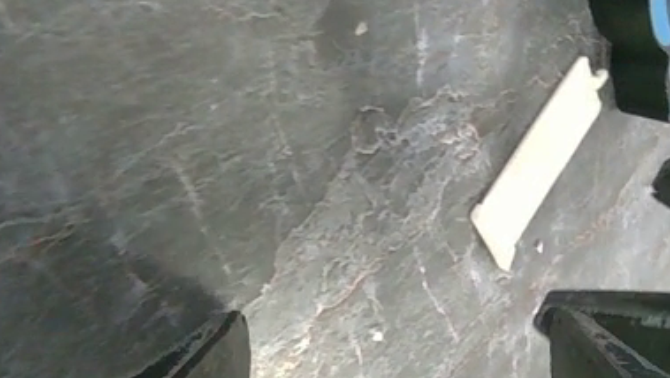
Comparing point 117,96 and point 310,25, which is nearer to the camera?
point 117,96

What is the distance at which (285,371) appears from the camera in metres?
0.168

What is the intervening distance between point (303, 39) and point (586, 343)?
75mm

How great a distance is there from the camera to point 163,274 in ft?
0.453

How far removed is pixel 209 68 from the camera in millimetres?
133

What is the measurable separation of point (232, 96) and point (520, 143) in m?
0.098

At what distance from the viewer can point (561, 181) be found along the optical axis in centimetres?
23.0

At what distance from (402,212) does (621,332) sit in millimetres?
57

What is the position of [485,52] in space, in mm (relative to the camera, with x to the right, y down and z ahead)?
(37, -33, 185)

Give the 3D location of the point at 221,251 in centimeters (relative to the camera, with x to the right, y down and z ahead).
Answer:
(-2.1, 1.2, 14.6)

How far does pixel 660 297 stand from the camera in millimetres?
162

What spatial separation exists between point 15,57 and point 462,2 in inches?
3.91

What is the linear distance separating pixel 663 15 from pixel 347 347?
12.5 cm

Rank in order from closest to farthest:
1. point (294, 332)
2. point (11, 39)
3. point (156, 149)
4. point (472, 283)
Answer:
point (11, 39) < point (156, 149) < point (294, 332) < point (472, 283)

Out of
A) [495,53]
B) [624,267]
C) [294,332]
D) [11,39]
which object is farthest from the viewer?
[624,267]

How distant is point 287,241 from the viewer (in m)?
0.157

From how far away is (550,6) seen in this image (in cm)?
19.9

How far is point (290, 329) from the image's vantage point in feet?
0.542

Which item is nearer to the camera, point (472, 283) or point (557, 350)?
point (557, 350)

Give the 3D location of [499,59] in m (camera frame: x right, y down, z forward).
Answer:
(0.041, -0.032, 0.190)

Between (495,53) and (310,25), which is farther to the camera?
(495,53)

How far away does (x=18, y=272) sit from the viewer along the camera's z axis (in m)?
0.120
